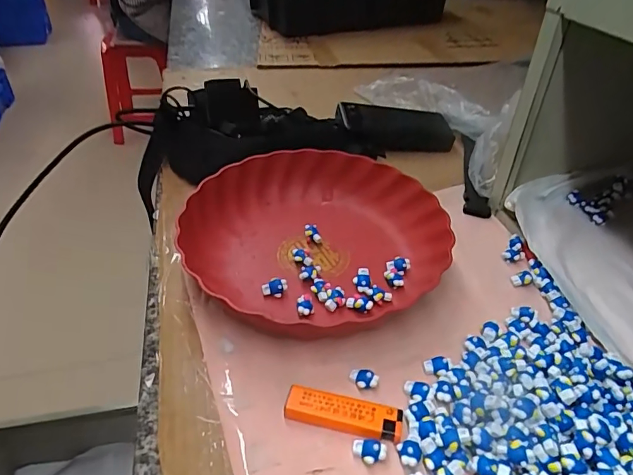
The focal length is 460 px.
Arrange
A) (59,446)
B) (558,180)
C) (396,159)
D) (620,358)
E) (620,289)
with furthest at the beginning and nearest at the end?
(59,446), (396,159), (558,180), (620,289), (620,358)

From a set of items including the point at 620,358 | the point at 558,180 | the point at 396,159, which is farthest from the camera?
the point at 396,159

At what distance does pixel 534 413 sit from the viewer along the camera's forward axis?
0.310 m

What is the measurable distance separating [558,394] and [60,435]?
3.357ft

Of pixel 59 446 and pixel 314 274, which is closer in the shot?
pixel 314 274

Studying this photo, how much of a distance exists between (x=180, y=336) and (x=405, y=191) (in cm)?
27.3

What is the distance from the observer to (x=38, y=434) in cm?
96.5

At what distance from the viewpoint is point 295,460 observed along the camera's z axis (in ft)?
0.979

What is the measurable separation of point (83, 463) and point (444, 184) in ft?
3.288

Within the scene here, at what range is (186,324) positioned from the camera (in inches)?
15.22

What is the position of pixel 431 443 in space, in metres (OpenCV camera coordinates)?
(0.075, 0.135, 0.298)

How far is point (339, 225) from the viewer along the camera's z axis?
51.2 centimetres

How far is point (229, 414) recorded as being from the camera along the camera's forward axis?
1.053ft

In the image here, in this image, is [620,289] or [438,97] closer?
[620,289]

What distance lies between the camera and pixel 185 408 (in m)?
0.325

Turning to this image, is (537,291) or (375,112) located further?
(375,112)

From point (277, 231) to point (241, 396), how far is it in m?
0.202

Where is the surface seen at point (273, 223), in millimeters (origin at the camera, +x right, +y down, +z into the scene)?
(-47, -16, 504)

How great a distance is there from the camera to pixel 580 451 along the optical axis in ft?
0.946

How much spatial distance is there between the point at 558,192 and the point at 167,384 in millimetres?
446

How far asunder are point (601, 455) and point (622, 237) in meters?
0.269

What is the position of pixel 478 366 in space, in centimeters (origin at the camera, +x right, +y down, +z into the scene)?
(12.3, 9.8, 34.7)

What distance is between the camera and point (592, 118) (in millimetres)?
520
